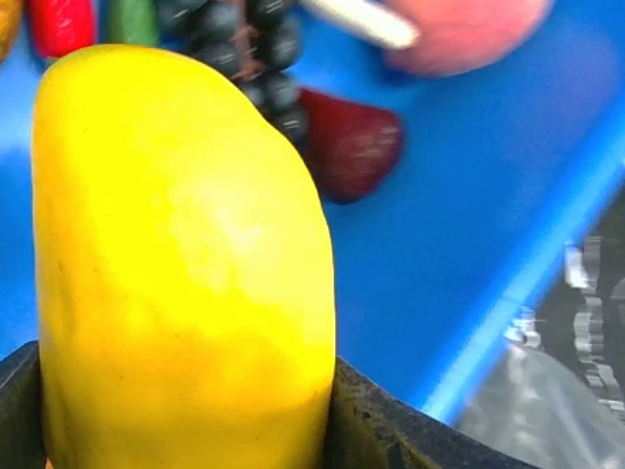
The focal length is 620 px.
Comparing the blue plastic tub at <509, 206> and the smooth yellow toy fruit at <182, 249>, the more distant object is the blue plastic tub.
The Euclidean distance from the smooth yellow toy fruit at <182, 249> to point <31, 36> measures 205 millimeters.
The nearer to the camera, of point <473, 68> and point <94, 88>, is point <94, 88>.
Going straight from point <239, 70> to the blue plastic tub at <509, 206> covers 120 millimeters.
